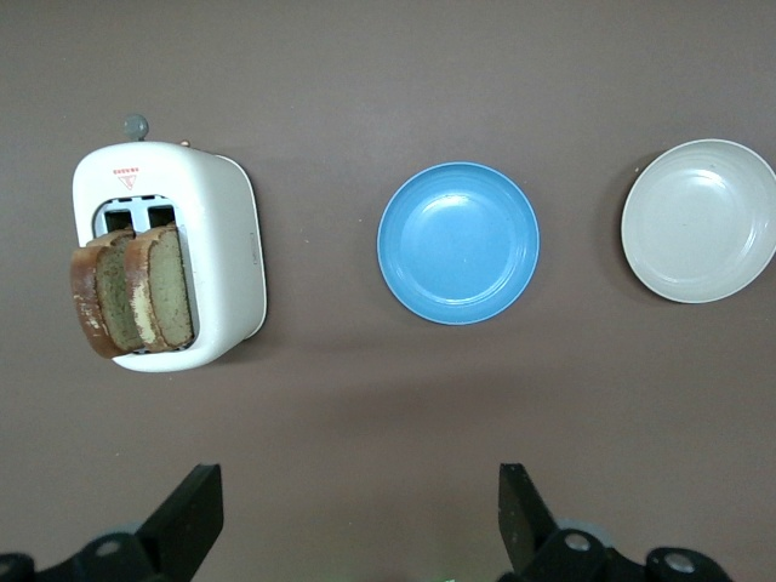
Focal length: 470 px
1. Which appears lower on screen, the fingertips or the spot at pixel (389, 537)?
The spot at pixel (389, 537)
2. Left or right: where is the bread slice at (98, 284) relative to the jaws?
Left
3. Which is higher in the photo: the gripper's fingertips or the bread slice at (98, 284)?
The bread slice at (98, 284)
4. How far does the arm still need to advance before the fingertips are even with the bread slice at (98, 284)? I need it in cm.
Roughly 22.6 centimeters
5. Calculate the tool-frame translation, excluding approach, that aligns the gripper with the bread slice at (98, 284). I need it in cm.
Left by 23.2 centimeters, then up by 5.2 centimeters
